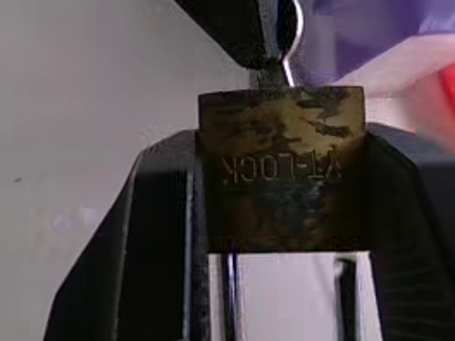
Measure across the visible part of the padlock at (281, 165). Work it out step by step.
Physical size ≈ 2.2 cm
Opposite edges: (280, 88), (284, 249)
Size in the image = sqrt((284 - 280)^2 + (249 - 88)^2) = 161 px
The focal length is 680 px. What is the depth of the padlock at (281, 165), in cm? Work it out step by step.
Depth = focal length * physical size / size in the image = 680 * 2.2 / 161 = 9.3 cm
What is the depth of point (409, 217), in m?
0.075
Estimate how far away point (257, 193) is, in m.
0.093
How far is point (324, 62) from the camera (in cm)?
28.9
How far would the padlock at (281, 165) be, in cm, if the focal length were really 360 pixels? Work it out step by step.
Depth = focal length * physical size / size in the image = 360 * 2.2 / 161 = 4.9 cm
